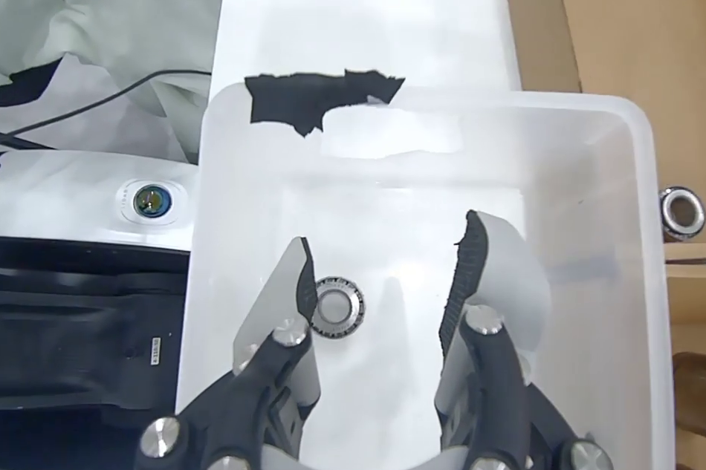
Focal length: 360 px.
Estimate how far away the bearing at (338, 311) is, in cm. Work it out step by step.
Real size ≈ 3.7 cm
Edges: (335, 338), (342, 277)
Size in the image = √((342 − 335)² + (338 − 277)²) = 61 px
Distance from the camera = focal length × real size / size in the image = 360 × 3.7 / 61 = 21.8 cm
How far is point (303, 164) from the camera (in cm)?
24.6
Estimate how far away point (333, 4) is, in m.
0.268
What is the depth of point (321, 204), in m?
0.242
